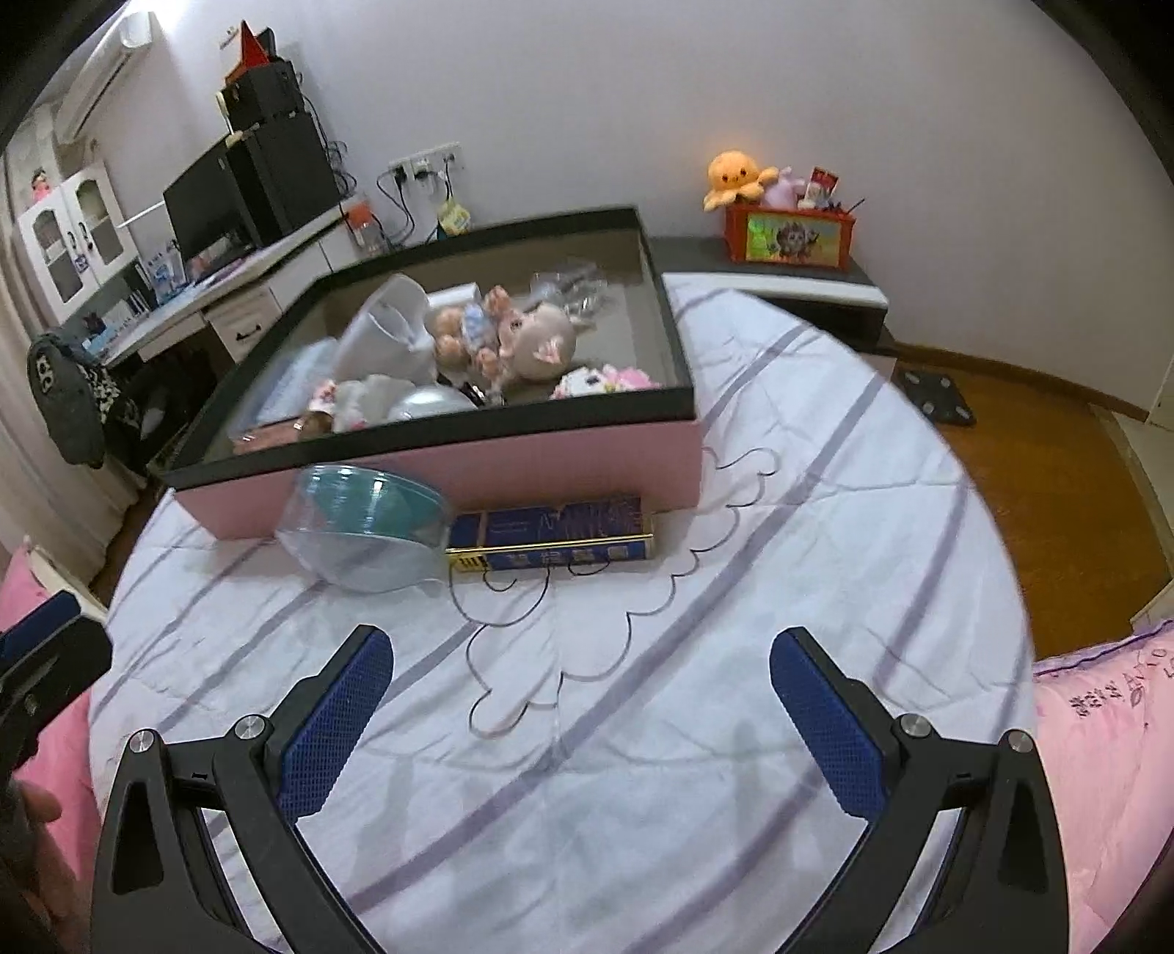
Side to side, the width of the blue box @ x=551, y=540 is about 2 cm.
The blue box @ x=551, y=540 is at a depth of 16 cm.
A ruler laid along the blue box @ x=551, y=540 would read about 8 cm.
